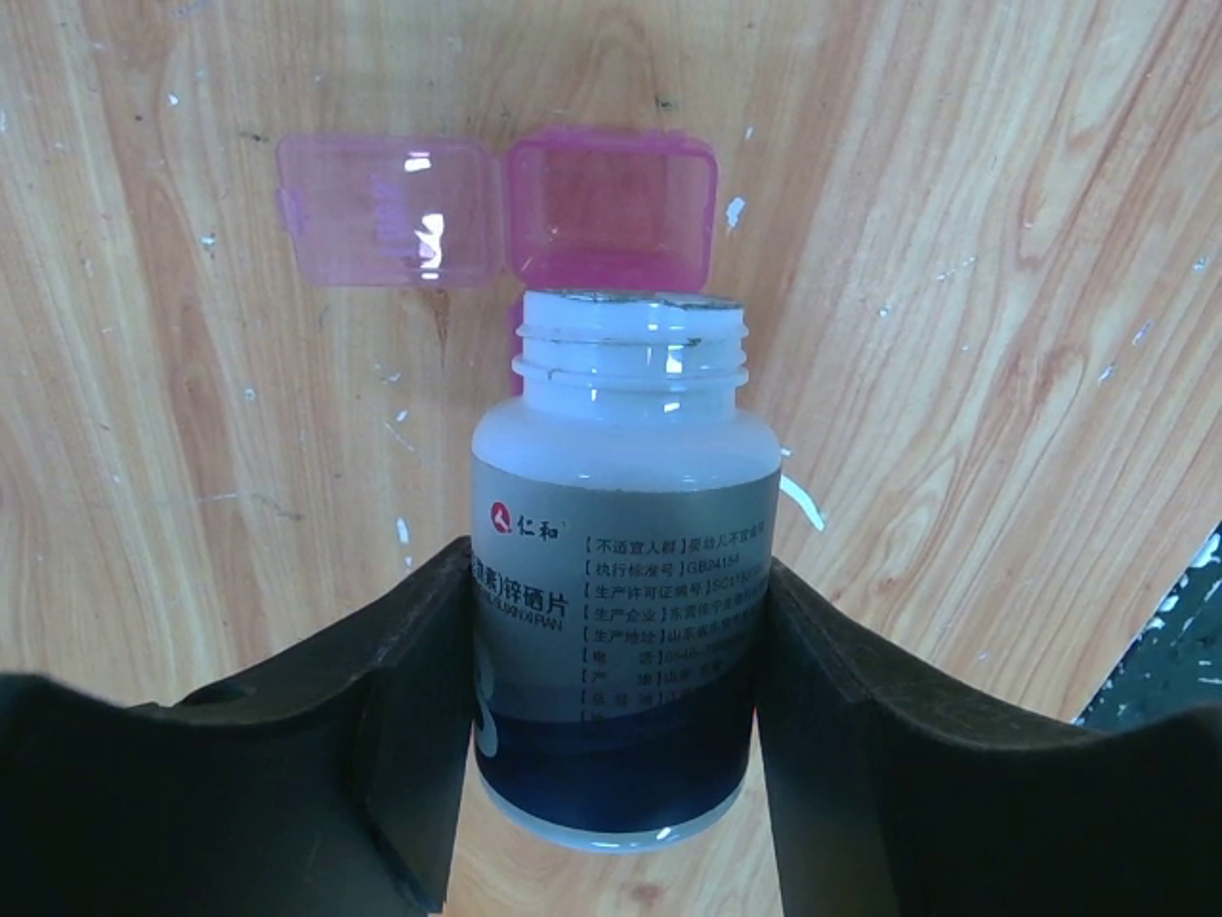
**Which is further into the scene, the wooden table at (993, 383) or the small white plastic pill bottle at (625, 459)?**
The wooden table is further away.

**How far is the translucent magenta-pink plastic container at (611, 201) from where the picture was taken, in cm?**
Maybe 15.4cm.

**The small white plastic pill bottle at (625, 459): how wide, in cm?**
Approximately 4.6cm.

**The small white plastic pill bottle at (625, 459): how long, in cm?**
It's 8.5cm long.

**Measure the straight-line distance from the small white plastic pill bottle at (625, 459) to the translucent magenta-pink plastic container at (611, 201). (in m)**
Somewhere around 0.075m.

